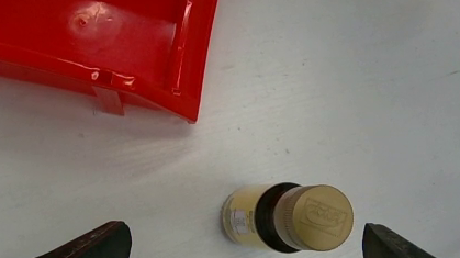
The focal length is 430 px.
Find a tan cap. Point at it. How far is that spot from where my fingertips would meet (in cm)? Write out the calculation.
Where the fingertips would meet: at (243, 232), depth ≈ 14.9 cm
Tan cap: at (313, 213), depth ≈ 17.9 cm
Forward = object depth − fingertip depth = 17.9 − 14.9 = 3.0 cm
Right of the fingertips ≈ 2.8 cm
Down from the fingertips ≈ -0.5 cm
Total distance = √(forward² + right² + down²) = √(3.0² + 2.8² + (-0.5)²) = 4.1 cm
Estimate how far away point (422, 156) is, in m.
0.364
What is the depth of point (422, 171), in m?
0.363
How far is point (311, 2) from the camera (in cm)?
35.1
